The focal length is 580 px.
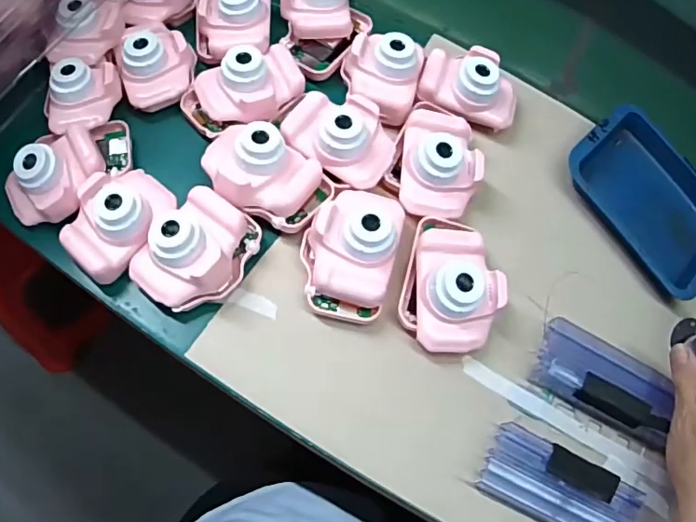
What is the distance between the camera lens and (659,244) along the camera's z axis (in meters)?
0.43

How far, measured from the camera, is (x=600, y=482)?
1.132 ft

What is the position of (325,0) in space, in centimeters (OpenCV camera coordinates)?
(-1.4, -21.9, 45.1)

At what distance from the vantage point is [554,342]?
1.287 feet

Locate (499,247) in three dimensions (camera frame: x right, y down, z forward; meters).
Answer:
(0.116, -0.009, 0.428)

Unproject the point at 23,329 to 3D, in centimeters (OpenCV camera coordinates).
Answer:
(-57.0, 13.0, 89.7)

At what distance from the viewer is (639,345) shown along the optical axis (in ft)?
1.34

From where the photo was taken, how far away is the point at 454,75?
0.44 meters

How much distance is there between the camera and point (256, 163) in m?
0.38

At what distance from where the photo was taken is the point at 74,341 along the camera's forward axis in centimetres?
98.9

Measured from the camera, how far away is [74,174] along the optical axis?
1.224ft

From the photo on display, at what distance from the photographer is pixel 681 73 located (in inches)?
21.24
